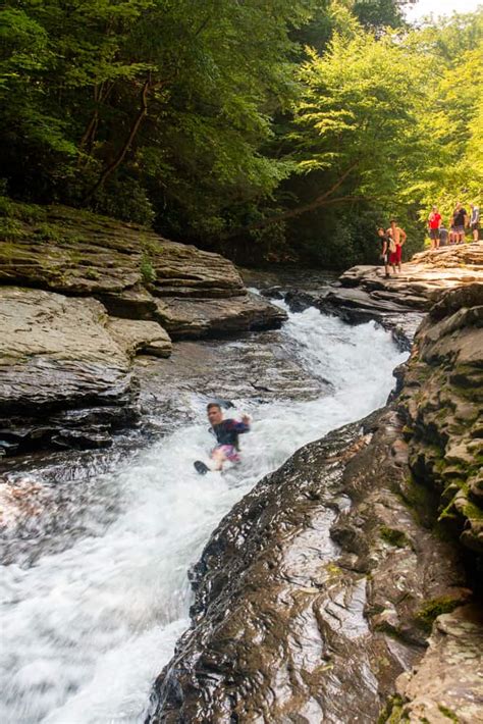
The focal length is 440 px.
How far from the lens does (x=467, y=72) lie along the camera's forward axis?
79.3ft

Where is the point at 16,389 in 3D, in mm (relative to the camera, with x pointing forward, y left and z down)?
(5586, 2823, 339)

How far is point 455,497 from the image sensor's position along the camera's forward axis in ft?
8.54

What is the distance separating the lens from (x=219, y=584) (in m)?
3.60

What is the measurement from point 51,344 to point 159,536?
3.30m

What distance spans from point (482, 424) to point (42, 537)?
164 inches

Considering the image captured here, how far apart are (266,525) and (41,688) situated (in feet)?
6.58

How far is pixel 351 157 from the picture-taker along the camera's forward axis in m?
18.7

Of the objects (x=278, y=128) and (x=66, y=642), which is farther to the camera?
(x=278, y=128)

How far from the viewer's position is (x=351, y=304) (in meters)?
13.2

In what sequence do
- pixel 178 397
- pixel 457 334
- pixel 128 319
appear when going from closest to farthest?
pixel 457 334, pixel 178 397, pixel 128 319

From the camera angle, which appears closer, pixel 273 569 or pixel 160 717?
pixel 160 717

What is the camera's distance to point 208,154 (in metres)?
14.2

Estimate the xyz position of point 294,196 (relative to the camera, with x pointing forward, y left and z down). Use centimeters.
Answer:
(2048, -246, -763)

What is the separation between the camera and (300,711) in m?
2.11

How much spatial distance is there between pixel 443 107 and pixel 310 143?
462 inches

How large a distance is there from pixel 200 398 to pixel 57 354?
242 cm

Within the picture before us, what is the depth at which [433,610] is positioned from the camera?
2.38 metres

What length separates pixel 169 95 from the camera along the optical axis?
41.2ft

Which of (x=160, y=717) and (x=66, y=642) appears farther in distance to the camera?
(x=66, y=642)

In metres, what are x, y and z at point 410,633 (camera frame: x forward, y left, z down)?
(2.34, -0.89, 1.43)

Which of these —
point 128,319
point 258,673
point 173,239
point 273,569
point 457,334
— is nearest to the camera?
point 258,673

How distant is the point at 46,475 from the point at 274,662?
375 centimetres
